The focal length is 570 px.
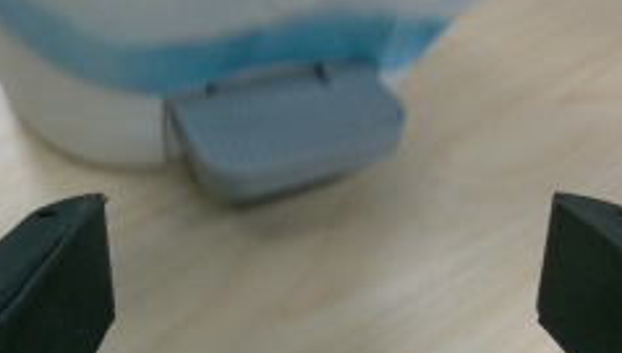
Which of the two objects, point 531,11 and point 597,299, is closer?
point 597,299

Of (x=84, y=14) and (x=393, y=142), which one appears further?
(x=393, y=142)

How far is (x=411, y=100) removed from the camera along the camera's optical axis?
0.247 metres

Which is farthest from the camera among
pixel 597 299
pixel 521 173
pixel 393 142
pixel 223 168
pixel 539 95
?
pixel 539 95

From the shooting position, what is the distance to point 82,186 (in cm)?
19.0

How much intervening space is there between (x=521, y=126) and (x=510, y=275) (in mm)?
80

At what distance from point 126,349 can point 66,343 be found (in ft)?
0.278

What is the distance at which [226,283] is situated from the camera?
0.174 metres

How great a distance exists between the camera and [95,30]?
0.140 metres

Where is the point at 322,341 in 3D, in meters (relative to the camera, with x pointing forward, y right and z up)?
(0.166, 0.003, -0.048)

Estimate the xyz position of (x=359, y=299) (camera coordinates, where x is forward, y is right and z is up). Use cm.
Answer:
(17.7, 1.5, -3.8)

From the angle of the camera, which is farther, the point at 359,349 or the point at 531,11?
the point at 531,11

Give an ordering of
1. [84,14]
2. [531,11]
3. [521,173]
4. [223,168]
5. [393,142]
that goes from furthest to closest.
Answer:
[531,11]
[521,173]
[393,142]
[223,168]
[84,14]

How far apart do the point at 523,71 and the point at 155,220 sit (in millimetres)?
188

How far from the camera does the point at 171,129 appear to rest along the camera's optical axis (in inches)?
7.27

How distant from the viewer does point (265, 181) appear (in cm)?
16.5

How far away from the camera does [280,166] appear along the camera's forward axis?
6.50 inches

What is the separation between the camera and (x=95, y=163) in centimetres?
19.6

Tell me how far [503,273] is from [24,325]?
16.1 centimetres

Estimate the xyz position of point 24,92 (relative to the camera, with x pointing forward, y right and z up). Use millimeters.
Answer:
(177, -92, 27)

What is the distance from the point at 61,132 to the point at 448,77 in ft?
0.550

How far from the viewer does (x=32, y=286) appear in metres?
0.067

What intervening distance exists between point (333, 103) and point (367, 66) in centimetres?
2.2
